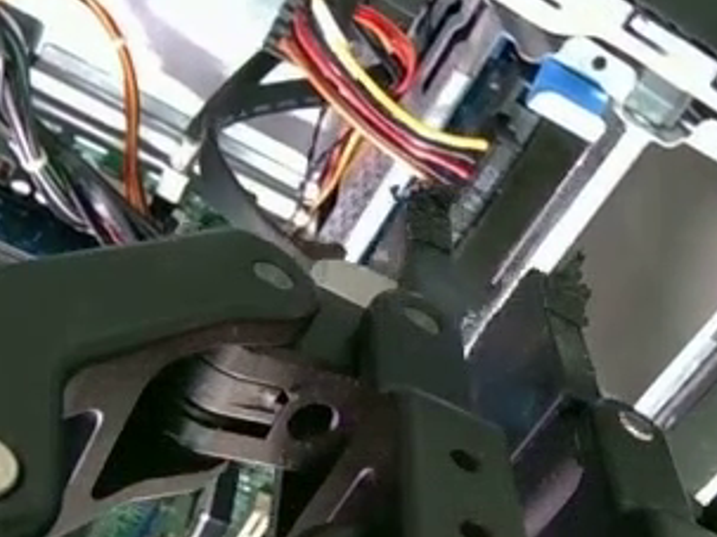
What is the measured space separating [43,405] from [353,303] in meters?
0.054

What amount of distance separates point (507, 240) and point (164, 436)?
0.129m

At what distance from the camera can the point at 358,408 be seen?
0.356 feet

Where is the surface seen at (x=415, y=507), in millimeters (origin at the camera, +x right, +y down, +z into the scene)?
(5, 21, 80)

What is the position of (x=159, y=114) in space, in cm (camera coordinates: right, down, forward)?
(-7.5, -5.8, 36.8)

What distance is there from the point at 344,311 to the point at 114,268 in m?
0.034

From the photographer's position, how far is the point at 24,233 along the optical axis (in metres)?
0.351

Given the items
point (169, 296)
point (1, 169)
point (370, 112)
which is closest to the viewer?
point (169, 296)

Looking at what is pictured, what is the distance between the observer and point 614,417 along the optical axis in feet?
0.400

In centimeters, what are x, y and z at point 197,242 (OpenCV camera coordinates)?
(-1.8, -0.3, 11.0)

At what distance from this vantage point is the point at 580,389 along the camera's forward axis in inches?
4.95

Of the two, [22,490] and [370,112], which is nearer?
[22,490]

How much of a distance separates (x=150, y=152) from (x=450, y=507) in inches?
12.16

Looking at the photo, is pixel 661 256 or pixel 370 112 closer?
pixel 370 112

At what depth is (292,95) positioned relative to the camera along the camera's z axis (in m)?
0.244

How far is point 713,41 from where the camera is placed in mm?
177

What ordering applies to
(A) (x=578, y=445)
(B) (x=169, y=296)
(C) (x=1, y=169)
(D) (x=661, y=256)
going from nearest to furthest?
(B) (x=169, y=296) < (A) (x=578, y=445) < (D) (x=661, y=256) < (C) (x=1, y=169)

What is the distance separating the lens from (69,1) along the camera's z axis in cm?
34.6

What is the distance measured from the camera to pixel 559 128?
0.207 meters

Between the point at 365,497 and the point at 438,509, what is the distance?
1.3cm

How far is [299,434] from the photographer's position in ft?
0.368

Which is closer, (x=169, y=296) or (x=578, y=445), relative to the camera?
(x=169, y=296)

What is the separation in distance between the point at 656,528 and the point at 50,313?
0.064m
